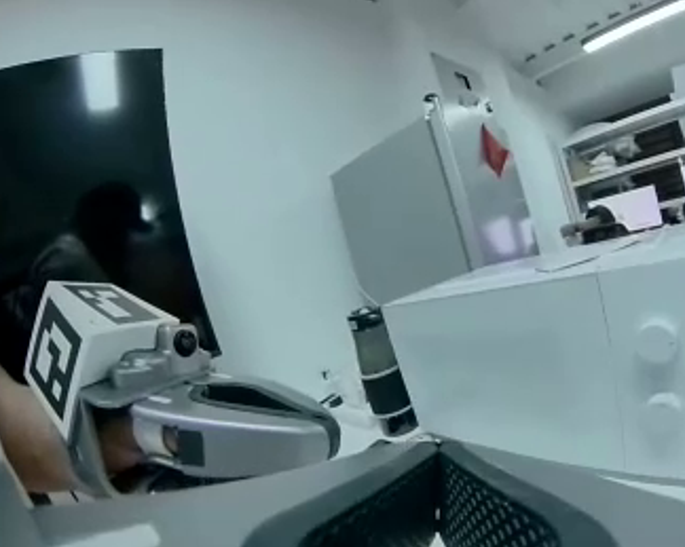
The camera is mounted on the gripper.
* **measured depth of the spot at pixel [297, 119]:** 1.31 m
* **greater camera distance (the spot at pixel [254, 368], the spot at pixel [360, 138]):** the spot at pixel [360, 138]
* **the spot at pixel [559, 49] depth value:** 2.43 m
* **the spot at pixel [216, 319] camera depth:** 1.04 m
